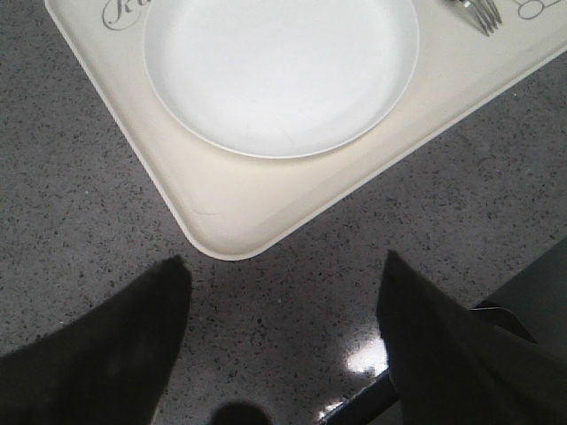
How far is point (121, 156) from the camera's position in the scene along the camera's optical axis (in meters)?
0.293

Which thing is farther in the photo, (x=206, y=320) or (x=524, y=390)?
(x=206, y=320)

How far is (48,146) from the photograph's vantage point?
0.973ft

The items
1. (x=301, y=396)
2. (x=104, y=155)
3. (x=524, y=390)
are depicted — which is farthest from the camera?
(x=104, y=155)

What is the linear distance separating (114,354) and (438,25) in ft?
1.038

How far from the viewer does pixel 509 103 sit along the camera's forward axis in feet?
0.972

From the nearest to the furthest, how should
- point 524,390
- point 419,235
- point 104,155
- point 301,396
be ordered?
point 524,390 < point 301,396 < point 419,235 < point 104,155

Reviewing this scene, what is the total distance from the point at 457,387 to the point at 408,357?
0.020 meters

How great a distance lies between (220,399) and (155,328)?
16.9 cm

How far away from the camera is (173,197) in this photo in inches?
10.92

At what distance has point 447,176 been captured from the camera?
28.1 centimetres

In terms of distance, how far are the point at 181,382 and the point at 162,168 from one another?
0.131m

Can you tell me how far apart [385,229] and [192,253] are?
12.1 cm

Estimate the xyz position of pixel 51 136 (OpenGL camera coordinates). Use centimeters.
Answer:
(-15.9, 3.8, -29.9)

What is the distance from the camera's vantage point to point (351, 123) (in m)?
0.291

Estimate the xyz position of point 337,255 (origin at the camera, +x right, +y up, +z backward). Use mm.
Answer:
(32, -38, -266)

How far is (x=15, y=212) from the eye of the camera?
0.924 feet

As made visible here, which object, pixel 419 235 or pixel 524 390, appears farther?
pixel 419 235

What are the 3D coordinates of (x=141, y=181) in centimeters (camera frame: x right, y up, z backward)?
(-9.4, 0.7, -28.6)

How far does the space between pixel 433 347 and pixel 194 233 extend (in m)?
0.201

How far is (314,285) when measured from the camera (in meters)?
0.260

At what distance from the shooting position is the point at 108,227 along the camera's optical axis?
276 millimetres

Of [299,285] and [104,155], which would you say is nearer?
[299,285]
